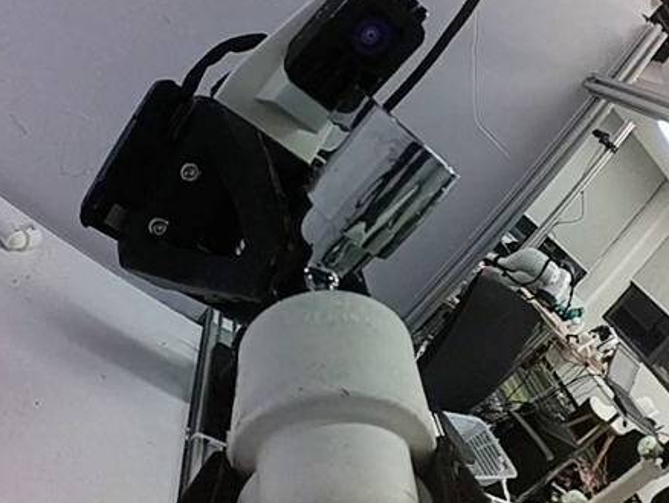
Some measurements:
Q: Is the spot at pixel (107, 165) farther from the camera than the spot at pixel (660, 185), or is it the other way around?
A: the spot at pixel (660, 185)
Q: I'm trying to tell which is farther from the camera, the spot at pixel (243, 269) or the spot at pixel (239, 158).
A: the spot at pixel (239, 158)
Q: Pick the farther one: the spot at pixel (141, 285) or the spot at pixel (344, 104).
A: the spot at pixel (141, 285)
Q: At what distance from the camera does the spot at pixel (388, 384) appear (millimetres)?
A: approximately 85mm
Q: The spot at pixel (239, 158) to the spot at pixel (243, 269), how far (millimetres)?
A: approximately 41mm
